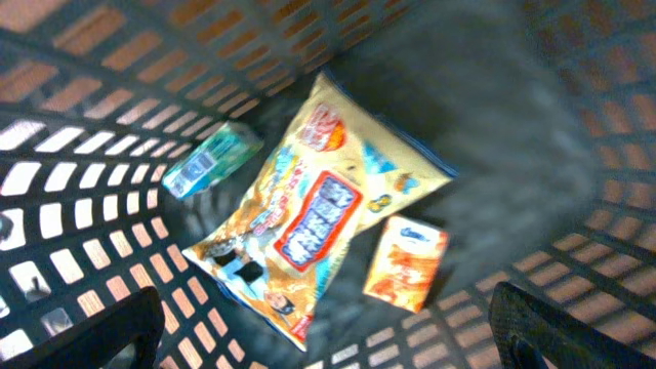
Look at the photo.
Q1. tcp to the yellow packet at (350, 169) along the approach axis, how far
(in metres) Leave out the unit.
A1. 0.148

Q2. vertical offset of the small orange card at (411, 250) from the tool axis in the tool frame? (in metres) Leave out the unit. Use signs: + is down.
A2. +0.099

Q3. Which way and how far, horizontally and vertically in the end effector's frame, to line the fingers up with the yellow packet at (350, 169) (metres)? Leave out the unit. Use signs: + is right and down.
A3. [+0.015, +0.022]

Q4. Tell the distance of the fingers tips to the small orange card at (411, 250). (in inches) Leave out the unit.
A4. 7.7

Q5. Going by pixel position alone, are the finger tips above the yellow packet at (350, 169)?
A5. no

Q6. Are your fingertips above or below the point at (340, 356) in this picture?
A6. above

